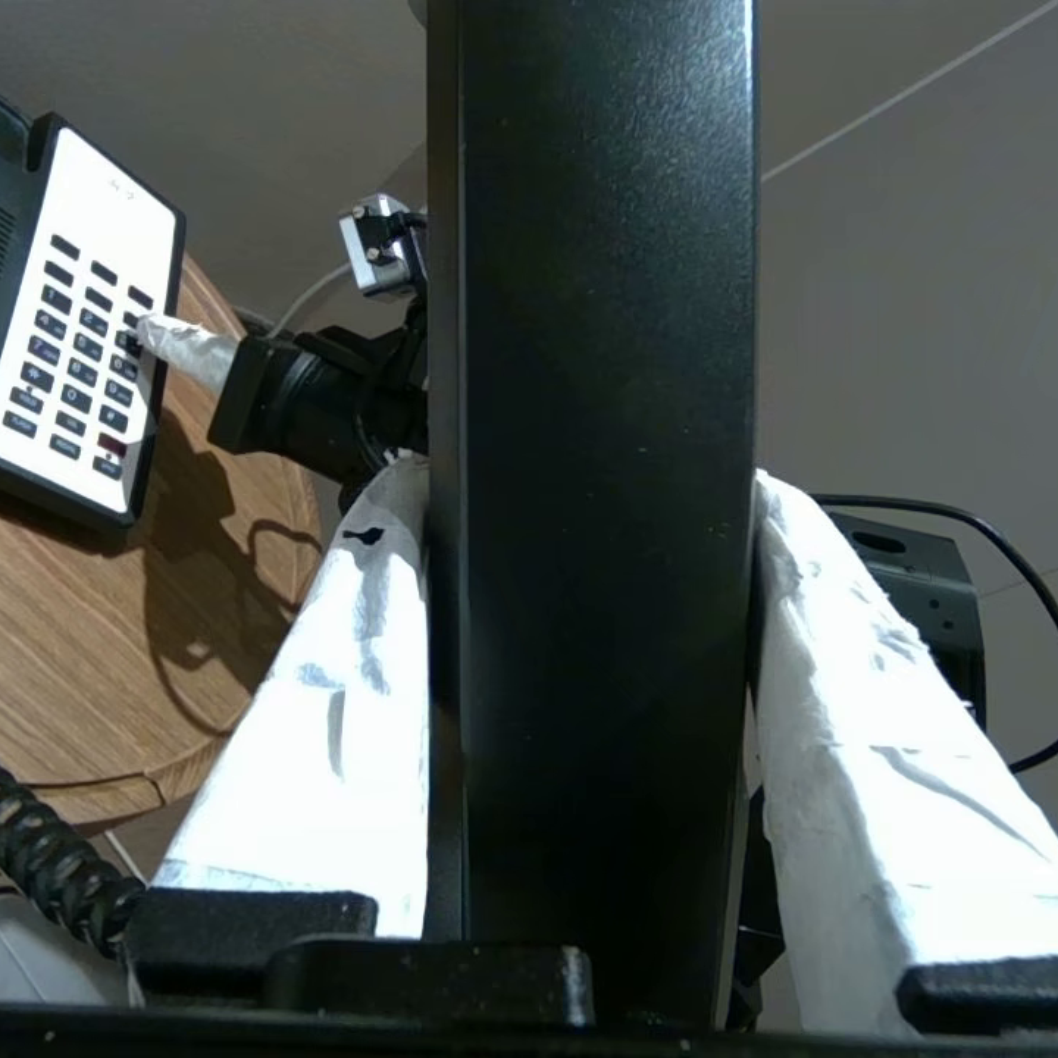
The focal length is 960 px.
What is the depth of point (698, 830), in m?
0.122
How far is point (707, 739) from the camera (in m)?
0.120
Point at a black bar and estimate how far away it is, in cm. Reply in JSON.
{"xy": [592, 156], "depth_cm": 11.3}
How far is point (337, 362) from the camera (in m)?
0.426
